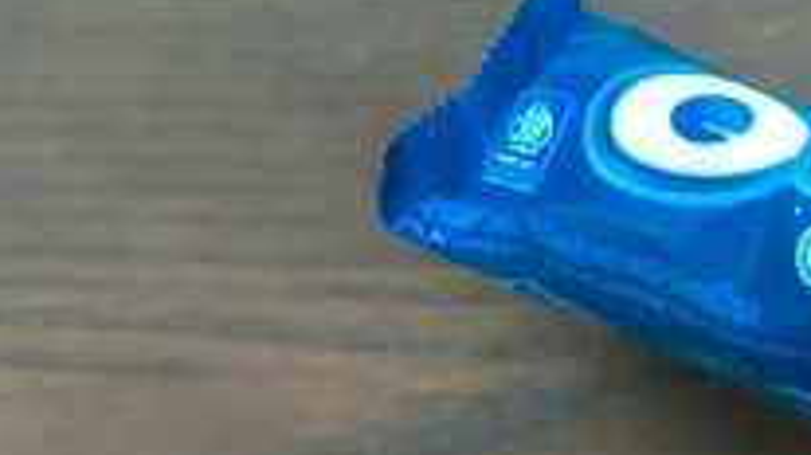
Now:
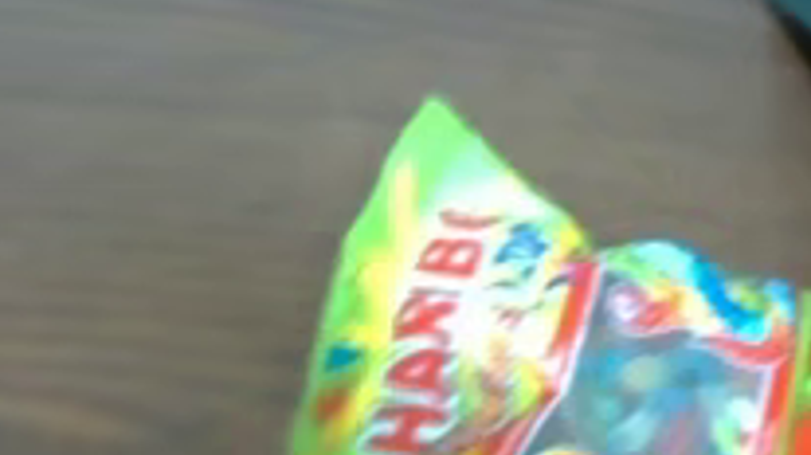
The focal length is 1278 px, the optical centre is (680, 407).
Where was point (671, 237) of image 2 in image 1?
out of view
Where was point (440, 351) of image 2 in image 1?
out of view
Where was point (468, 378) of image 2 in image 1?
out of view
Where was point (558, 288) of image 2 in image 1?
out of view
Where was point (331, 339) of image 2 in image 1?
out of view
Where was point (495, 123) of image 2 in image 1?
out of view
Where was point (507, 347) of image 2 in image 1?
out of view
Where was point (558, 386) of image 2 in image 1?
out of view
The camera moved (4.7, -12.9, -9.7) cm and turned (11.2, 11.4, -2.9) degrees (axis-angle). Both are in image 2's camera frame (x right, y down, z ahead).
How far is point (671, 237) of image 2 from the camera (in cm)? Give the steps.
Same point in image 1: out of view, so can't triangulate
Estimated depth ≈ 47.5 cm
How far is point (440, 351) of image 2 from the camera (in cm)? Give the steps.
Same point in image 1: out of view, so can't triangulate
Estimated depth ≈ 38.7 cm
